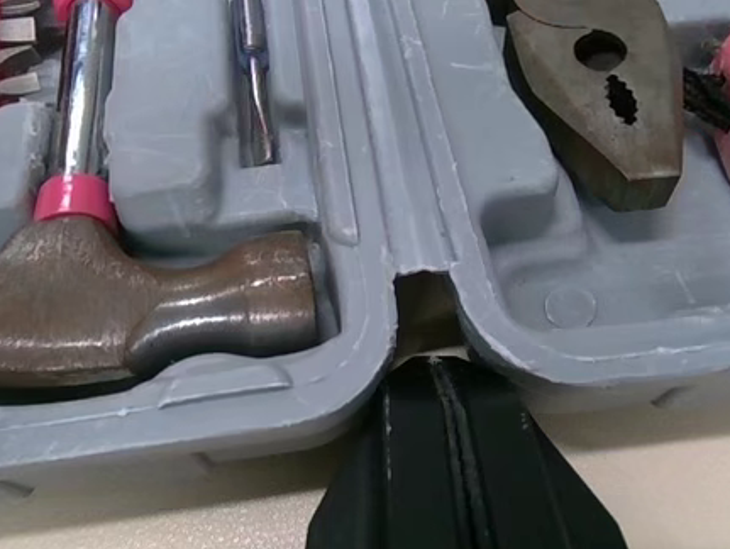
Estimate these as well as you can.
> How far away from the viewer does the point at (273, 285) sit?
around 0.089 m
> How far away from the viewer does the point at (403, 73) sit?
around 0.112 m
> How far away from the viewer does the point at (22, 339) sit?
around 0.088 m
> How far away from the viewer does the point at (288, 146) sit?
around 0.111 m
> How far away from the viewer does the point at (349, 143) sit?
around 0.104 m
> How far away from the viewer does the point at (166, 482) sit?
around 0.091 m
